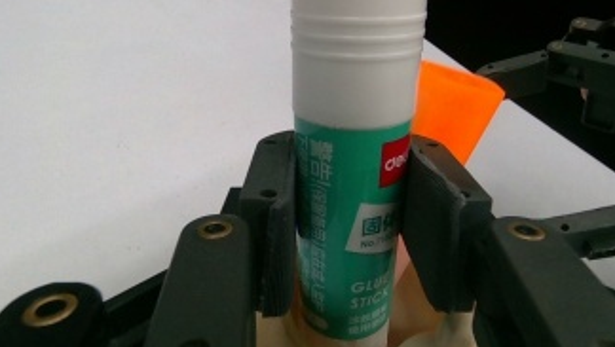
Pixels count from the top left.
Give the depth of the spot at x=183, y=38 relative to the camera. Answer in a sentence.
Answer: From the viewpoint of this photo, the spot at x=183, y=38 is 310 mm away.
Okay, the spot at x=171, y=226 versus the spot at x=460, y=241: which one's closer to the camera? Answer in a sentence.
Answer: Looking at the spot at x=171, y=226 and the spot at x=460, y=241, what sits nearer the lens is the spot at x=460, y=241.
Not the pixel distance, the real one: how far is the spot at x=101, y=59 from the spot at x=183, y=38? Answer in a sentence.
Answer: In the real scene, the spot at x=101, y=59 and the spot at x=183, y=38 are separated by 67 mm, point to point.
The spot at x=52, y=154 — depth? Answer in a sentence.
Answer: Along the camera's viewing axis, the spot at x=52, y=154 is 202 mm out.
What's the distance to the spot at x=196, y=203 from the camera position? Answer in a sentence.
Answer: Measured from the camera, the spot at x=196, y=203 is 212 mm away.
Is the spot at x=12, y=200 in front of the spot at x=101, y=59, as seen from the camera?
Answer: yes
